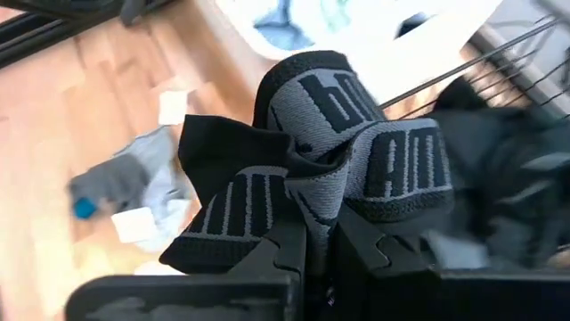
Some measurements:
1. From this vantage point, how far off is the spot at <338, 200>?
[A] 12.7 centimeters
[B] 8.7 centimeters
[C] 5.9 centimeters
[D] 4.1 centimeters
B
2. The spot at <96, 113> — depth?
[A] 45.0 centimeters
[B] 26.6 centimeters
A
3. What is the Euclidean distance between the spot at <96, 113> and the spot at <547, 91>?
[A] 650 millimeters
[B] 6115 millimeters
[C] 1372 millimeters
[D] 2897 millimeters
A
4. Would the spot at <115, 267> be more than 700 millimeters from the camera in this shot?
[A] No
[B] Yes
A
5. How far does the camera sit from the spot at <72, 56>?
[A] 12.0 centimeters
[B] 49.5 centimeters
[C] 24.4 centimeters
B
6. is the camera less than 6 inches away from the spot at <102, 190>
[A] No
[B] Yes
A
